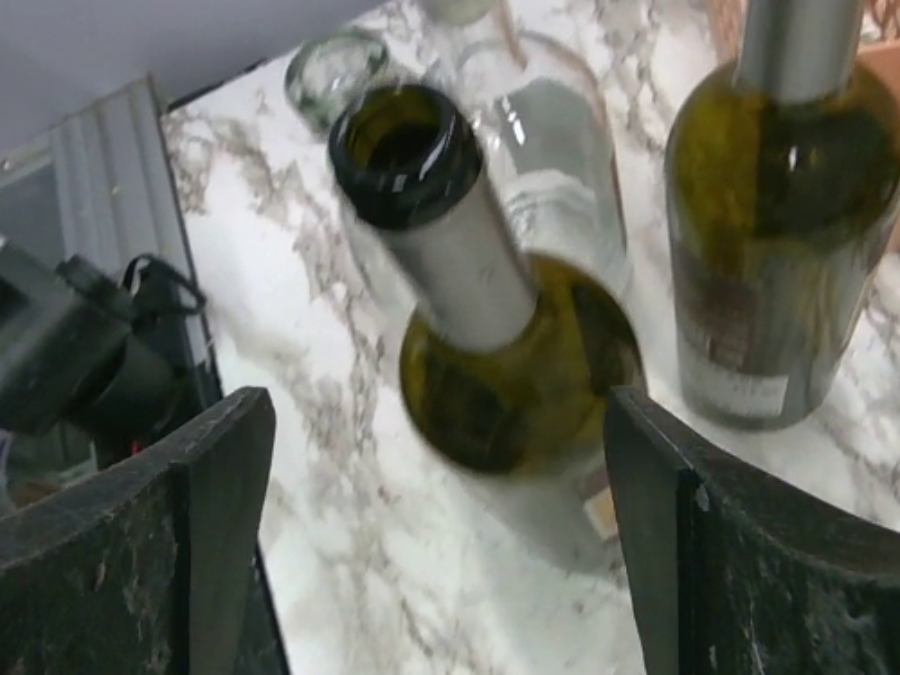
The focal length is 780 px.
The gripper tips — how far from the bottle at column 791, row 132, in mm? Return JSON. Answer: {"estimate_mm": 131}
